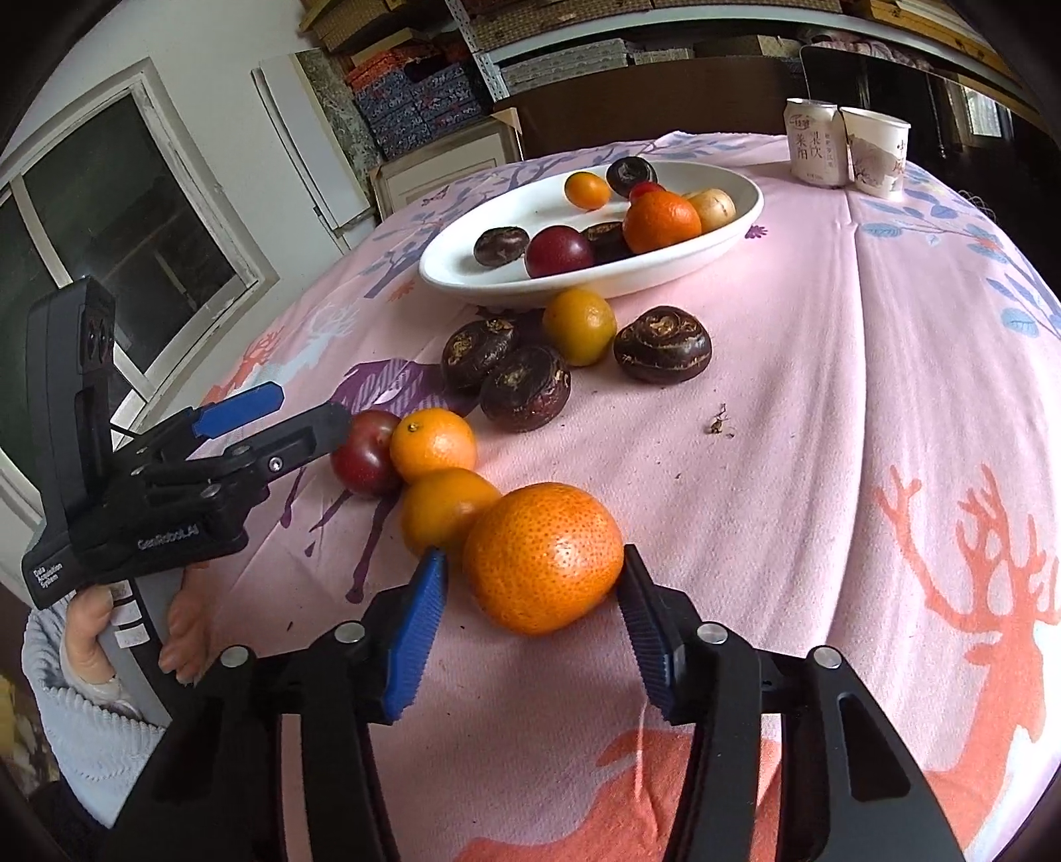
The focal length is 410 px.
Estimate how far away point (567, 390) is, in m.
0.18
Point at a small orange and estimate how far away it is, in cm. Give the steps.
Position in the image: (432, 438)
Edges: (390, 451), (473, 433)
Apparent size = sqrt((473 - 390)^2 + (451 - 433)^2) = 85 px
Real size ≈ 3.5 cm
Distance = focal length * real size / apparent size = 410 * 3.5 / 85 = 16.9 cm
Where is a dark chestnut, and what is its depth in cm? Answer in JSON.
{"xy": [664, 345], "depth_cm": 15.8}
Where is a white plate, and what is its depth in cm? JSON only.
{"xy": [539, 205], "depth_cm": 34.8}
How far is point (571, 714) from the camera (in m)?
0.10
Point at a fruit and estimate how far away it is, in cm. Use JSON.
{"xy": [543, 557], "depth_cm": 9.9}
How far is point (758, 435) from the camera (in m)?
0.14
